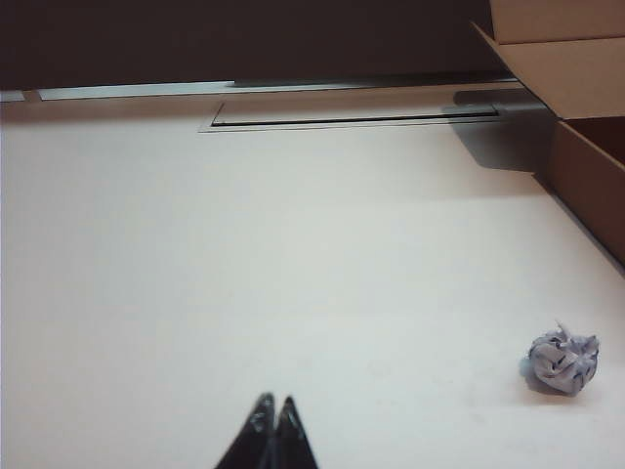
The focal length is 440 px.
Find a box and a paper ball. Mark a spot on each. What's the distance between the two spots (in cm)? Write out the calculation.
Box: at (586, 186), depth ~ 35.8 cm
Paper ball: at (563, 362), depth ~ 23.3 cm
Difference in the image plane ~ 13.6 cm
Depth difference = 35.8 - 23.3 = 12.5 cm
Distance = sqrt(difference in the image plane**2 + depth difference**2) = sqrt(13.6**2 + 12.5**2) = 18.5 cm
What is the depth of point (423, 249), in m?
0.349
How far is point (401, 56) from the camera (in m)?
0.648
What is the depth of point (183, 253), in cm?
36.3
